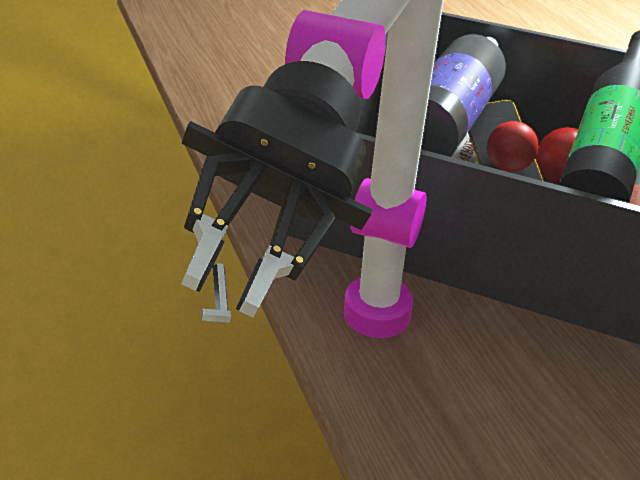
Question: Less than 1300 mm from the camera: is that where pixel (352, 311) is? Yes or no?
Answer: yes

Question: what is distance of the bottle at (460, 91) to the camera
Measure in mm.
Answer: 968 mm

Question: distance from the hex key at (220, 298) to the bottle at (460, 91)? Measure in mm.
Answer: 593 mm

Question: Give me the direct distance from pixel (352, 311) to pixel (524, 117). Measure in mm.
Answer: 520 mm

